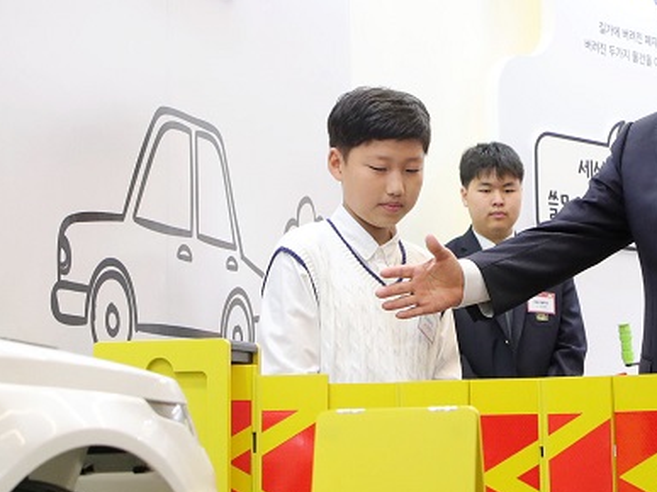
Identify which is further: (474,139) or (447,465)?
(474,139)

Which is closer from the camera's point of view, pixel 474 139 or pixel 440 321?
pixel 440 321

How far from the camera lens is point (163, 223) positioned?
9.94 feet

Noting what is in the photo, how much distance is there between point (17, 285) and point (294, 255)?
52 cm

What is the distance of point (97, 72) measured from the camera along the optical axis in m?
2.75

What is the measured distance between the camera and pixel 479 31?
479cm

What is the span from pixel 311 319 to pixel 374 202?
288 millimetres

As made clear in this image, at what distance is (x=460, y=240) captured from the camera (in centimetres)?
392

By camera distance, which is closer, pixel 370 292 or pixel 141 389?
pixel 141 389

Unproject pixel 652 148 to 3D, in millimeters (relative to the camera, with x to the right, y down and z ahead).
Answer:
(567, -172, 2253)

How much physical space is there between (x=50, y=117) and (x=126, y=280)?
1.41 ft

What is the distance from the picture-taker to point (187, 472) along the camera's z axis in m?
1.18

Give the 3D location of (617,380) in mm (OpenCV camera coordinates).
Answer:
(392, 184, 1748)

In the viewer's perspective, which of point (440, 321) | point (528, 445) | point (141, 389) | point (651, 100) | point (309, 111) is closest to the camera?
point (141, 389)

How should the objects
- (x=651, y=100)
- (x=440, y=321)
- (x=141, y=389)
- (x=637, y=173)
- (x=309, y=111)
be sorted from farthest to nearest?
(x=651, y=100) > (x=309, y=111) > (x=440, y=321) > (x=637, y=173) > (x=141, y=389)

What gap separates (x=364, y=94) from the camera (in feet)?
8.91

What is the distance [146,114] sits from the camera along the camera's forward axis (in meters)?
2.96

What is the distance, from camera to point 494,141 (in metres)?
4.47

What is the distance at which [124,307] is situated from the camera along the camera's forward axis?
2.82 m

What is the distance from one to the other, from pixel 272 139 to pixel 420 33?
1159 millimetres

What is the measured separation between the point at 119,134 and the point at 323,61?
1453mm

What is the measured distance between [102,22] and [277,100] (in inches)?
42.4

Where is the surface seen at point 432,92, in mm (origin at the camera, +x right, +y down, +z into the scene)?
(372, -551, 4689)
